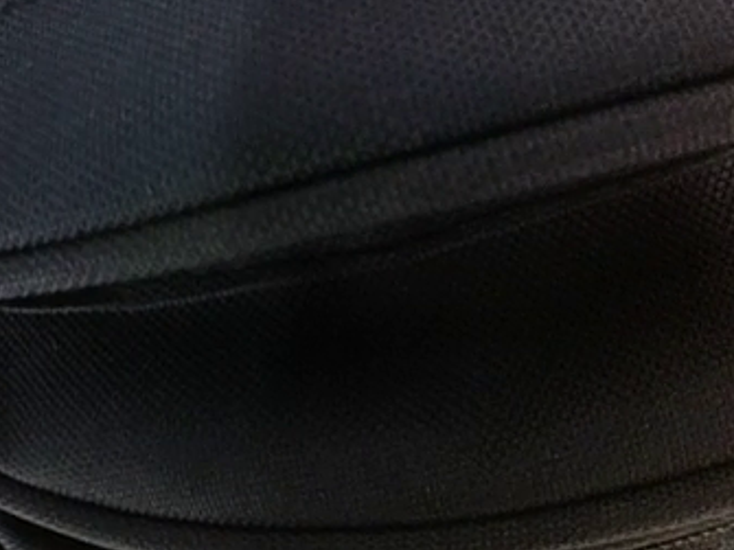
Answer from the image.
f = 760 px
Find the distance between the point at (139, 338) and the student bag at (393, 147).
3.9 cm
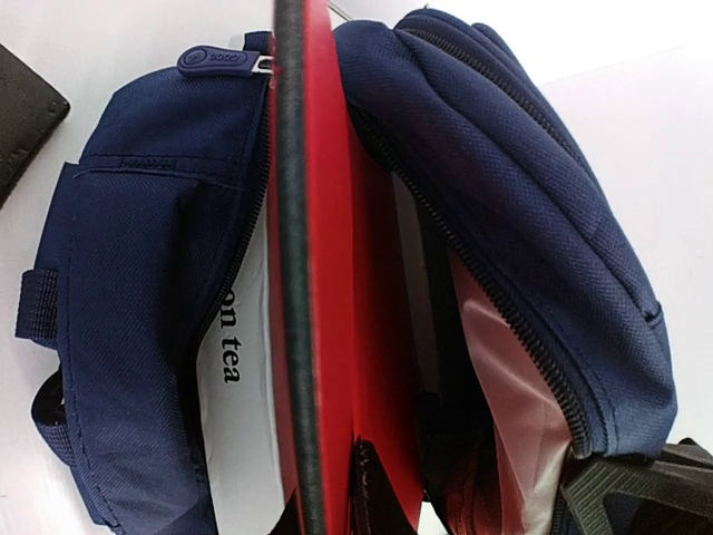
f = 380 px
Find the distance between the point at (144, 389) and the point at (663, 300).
71.7 cm
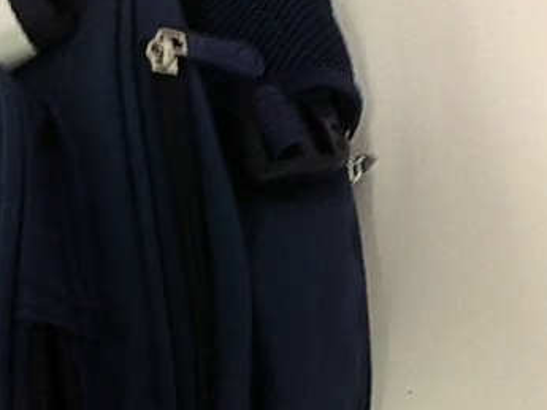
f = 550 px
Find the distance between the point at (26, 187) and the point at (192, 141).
5.4 cm
